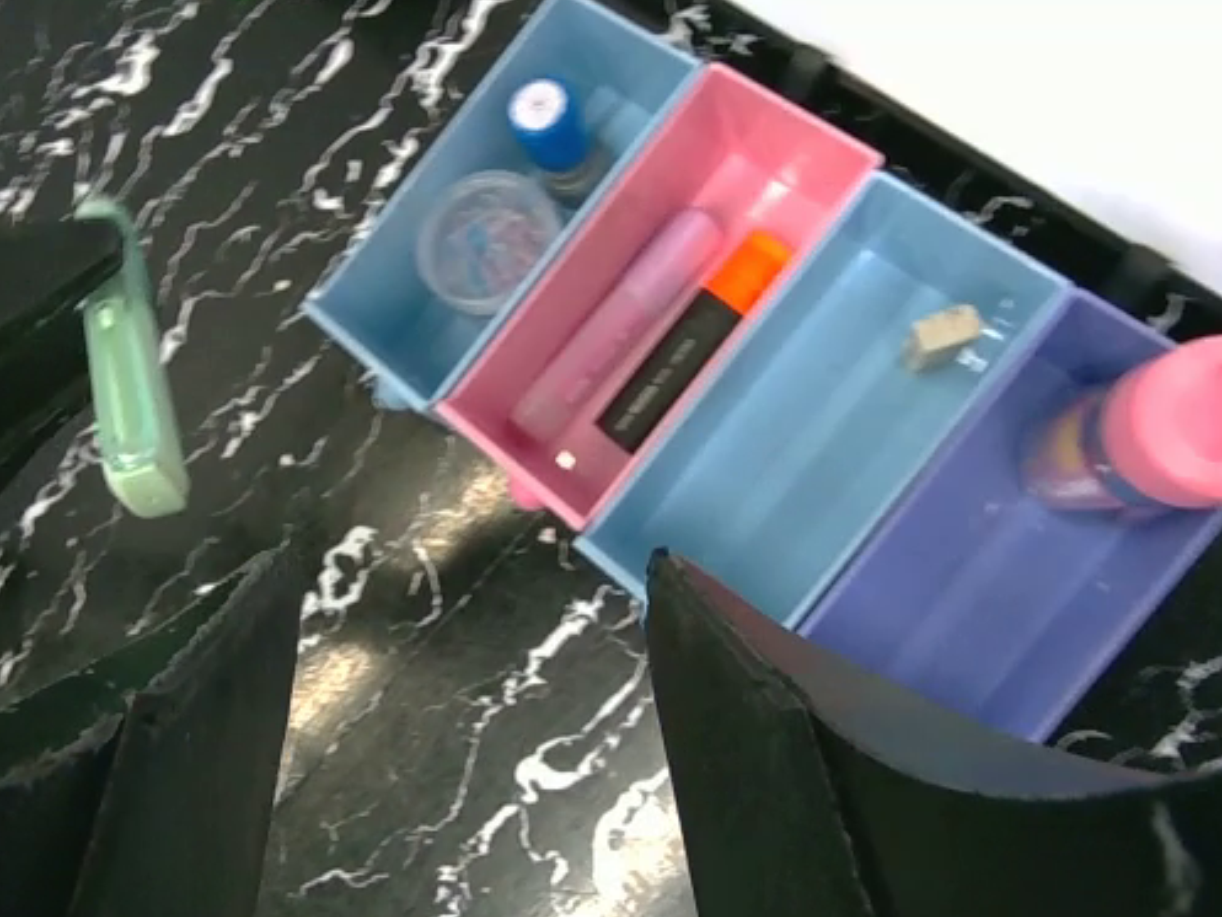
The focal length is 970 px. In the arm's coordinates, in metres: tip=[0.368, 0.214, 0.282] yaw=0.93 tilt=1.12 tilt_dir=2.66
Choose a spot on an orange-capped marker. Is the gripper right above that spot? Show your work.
Orange-capped marker: at (726, 296)
Going straight down, the gripper lands at: (677, 627)
Offset right in the picture ≈ 0.030 m
Offset up in the picture ≈ 0.132 m
Picture right, in the arm's axes = (cos(yaw), sin(yaw)) = (cos(0.93), sin(0.93)) = (0.598, 0.802)
Picture up, in the arm's axes = (-sin(yaw), cos(yaw)) = (-0.802, 0.598)
Move = offset right * picture right + offset up * picture up = 0.030 * (0.598, 0.802) + 0.132 * (-0.802, 0.598) = (-0.088, 0.103) m
Goal = tip + move = (0.368, 0.214) + (-0.088, 0.103) = (0.280, 0.317) m
Distance to move = sqrt((-0.088)^2 + 0.103^2) = 0.135 m
Lined up (within 0.02 m)? 0.135 >= 0.02, so no
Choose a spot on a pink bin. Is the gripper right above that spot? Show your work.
Pink bin: at (738, 153)
Going straight down, the gripper lands at: (677, 627)
Offset right in the picture ≈ 0.039 m
Offset up in the picture ≈ 0.200 m
Picture right, in the arm's axes = (cos(yaw), sin(yaw)) = (cos(0.93), sin(0.93)) = (0.598, 0.802)
Picture up, in the arm's axes = (-sin(yaw), cos(yaw)) = (-0.802, 0.598)
Move = offset right * picture right + offset up * picture up = 0.039 * (0.598, 0.802) + 0.200 * (-0.802, 0.598) = (-0.137, 0.151) m
Goal = tip + move = (0.368, 0.214) + (-0.137, 0.151) = (0.231, 0.365) m
Distance to move = sqrt((-0.137)^2 + 0.151^2) = 0.204 m
Lined up (within 0.02 m)? 0.204 >= 0.02, so no
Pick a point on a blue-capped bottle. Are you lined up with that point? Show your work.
Blue-capped bottle: at (551, 131)
Going straight down, the gripper lands at: (677, 627)
Offset right in the picture ≈ -0.030 m
Offset up in the picture ≈ 0.192 m
Picture right, in the arm's axes = (cos(yaw), sin(yaw)) = (cos(0.93), sin(0.93)) = (0.598, 0.802)
Picture up, in the arm's axes = (-sin(yaw), cos(yaw)) = (-0.802, 0.598)
Move = offset right * picture right + offset up * picture up = -0.030 * (0.598, 0.802) + 0.192 * (-0.802, 0.598) = (-0.172, 0.091) m
Goal = tip + move = (0.368, 0.214) + (-0.172, 0.091) = (0.196, 0.305) m
Distance to move = sqrt((-0.172)^2 + 0.091^2) = 0.195 m
Lined up (within 0.02 m)? 0.195 >= 0.02, so no
